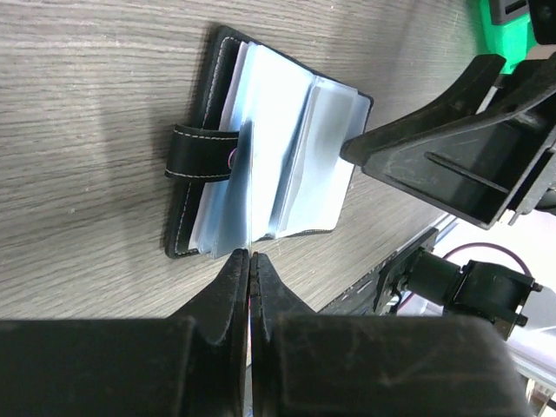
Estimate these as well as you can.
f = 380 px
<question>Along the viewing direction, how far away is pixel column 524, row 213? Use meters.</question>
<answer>About 0.228 m</answer>
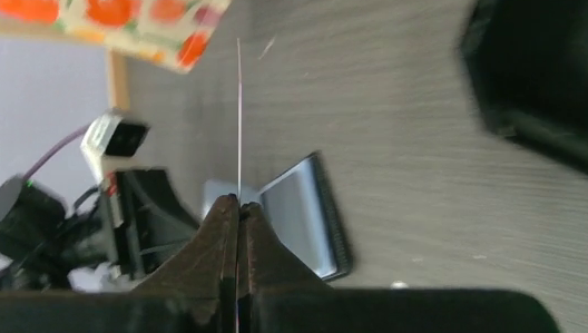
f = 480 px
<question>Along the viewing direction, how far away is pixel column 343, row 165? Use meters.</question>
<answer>About 0.378 m</answer>
